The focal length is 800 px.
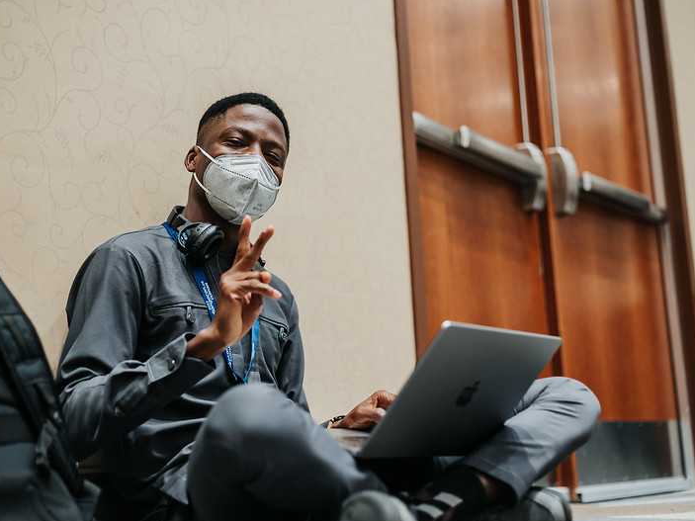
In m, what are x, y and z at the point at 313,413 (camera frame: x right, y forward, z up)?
(-0.08, 1.98, -0.38)

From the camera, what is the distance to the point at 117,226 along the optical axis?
164 cm

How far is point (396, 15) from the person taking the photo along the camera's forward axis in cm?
249

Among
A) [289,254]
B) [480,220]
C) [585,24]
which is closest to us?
[289,254]

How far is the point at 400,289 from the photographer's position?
2.34 m

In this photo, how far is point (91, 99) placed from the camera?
1.63 m

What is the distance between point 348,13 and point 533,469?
5.19 feet

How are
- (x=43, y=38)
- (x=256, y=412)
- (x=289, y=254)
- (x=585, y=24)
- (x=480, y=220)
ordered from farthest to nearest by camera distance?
(x=585, y=24) > (x=480, y=220) > (x=289, y=254) > (x=43, y=38) > (x=256, y=412)

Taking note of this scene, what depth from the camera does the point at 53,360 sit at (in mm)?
1499

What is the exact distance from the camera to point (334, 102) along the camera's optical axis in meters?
2.24

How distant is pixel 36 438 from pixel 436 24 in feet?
6.99

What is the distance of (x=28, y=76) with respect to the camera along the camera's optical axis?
1.52 meters

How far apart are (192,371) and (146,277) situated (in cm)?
29

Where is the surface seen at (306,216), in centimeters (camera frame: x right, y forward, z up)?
(-11, 208, 12)

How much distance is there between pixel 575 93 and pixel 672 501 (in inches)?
63.5

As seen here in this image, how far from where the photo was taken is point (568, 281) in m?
3.05

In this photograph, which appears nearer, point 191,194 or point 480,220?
point 191,194

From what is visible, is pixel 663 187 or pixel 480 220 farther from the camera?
pixel 663 187

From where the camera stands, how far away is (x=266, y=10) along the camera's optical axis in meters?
2.07

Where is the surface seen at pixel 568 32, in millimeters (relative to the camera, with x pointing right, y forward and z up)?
(914, 3331, 942)

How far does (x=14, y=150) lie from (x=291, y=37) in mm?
892

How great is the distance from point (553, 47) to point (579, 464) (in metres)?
1.61

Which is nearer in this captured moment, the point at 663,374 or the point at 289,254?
the point at 289,254
